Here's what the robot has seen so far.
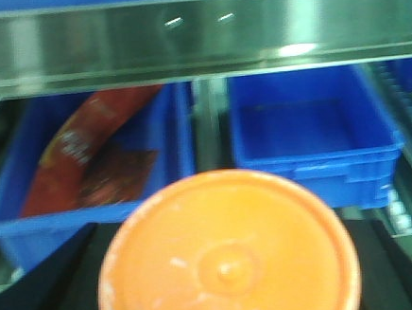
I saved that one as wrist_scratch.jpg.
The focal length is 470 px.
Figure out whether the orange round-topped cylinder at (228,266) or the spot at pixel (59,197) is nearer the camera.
The orange round-topped cylinder at (228,266).
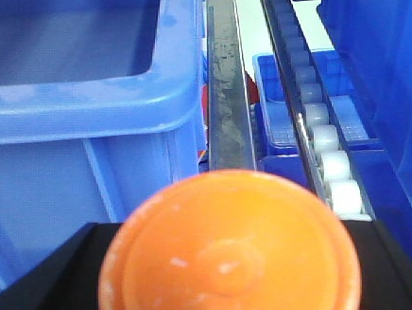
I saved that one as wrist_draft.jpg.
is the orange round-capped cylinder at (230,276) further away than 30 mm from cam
Yep.
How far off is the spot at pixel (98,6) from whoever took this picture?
587 mm.
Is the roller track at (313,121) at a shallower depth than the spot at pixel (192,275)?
Nope.
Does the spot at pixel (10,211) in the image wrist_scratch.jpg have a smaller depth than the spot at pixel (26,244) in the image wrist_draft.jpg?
Nope.
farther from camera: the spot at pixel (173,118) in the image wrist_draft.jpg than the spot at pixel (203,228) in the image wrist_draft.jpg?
Yep.
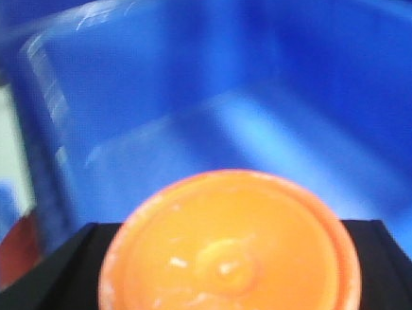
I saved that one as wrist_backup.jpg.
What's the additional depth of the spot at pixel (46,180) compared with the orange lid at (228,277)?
496 mm.
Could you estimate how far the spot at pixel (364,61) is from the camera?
480 mm.
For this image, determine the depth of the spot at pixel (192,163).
559 mm.
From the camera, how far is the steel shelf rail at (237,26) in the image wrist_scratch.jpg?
532 mm.
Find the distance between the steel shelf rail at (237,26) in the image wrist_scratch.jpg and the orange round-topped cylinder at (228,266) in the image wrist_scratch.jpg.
475 mm.
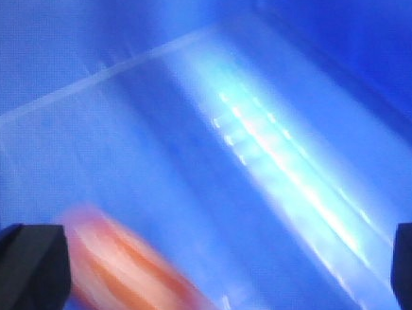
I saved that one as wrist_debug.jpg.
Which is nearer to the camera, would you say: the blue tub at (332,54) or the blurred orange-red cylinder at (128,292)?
The blurred orange-red cylinder.
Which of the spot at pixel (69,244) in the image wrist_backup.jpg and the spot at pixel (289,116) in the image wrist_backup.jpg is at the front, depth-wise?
The spot at pixel (69,244) in the image wrist_backup.jpg.
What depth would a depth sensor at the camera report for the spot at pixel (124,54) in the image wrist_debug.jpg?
422 mm.
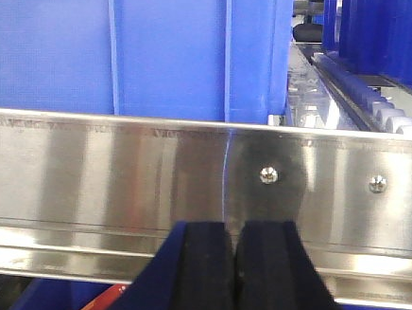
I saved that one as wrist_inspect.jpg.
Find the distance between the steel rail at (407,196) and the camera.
244 mm.
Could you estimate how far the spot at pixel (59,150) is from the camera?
270 mm.
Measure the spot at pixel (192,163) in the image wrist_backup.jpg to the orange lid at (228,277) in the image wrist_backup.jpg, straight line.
475 mm.
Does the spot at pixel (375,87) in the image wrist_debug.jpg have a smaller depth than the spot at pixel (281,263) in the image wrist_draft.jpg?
Nope.
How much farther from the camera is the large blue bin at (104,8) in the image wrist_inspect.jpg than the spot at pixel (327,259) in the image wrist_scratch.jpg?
176 mm.
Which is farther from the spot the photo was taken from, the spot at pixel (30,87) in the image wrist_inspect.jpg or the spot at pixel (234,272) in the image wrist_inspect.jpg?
The spot at pixel (30,87) in the image wrist_inspect.jpg.
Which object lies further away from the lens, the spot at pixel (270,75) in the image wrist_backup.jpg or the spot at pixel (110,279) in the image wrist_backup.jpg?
The spot at pixel (270,75) in the image wrist_backup.jpg.
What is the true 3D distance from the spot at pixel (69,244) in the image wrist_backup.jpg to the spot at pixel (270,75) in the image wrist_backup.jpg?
560 mm.
